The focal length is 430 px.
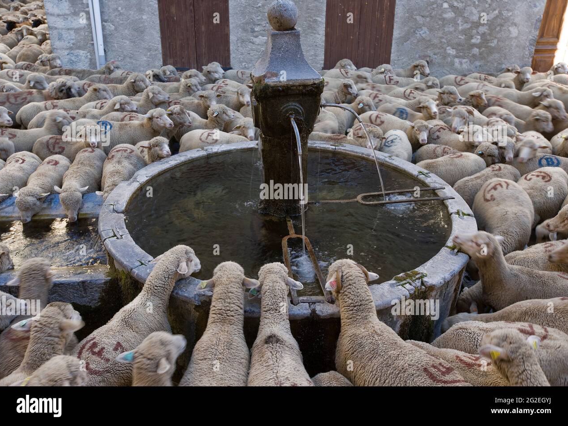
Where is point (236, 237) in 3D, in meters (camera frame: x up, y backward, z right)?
(-0.24, -4.20, -0.47)

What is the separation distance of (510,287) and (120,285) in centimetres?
357

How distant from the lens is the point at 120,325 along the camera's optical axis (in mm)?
3062

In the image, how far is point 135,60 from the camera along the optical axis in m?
11.5

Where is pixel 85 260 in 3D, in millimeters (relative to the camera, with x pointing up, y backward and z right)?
(-495, -4487, -2085)

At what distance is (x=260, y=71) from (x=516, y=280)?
308 cm

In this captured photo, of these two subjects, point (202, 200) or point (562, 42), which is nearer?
point (202, 200)

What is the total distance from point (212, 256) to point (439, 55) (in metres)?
10.8

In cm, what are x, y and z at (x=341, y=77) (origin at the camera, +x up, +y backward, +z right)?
(341, -1074, 145)

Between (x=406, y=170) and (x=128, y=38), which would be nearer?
(x=406, y=170)

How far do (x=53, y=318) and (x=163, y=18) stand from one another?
1019 centimetres

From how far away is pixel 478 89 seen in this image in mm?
9807

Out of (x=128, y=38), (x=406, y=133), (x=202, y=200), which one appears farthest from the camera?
(x=128, y=38)

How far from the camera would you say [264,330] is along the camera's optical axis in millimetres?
2998

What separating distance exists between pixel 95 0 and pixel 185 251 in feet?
31.9

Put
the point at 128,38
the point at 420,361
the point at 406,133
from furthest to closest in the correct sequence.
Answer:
the point at 128,38 > the point at 406,133 > the point at 420,361

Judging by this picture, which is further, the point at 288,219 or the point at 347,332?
the point at 288,219

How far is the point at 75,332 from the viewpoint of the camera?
13.0 feet

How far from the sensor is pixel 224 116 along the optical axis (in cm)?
736

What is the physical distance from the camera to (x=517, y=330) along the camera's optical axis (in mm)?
2848

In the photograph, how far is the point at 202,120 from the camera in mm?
7624

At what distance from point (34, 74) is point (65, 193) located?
597 centimetres
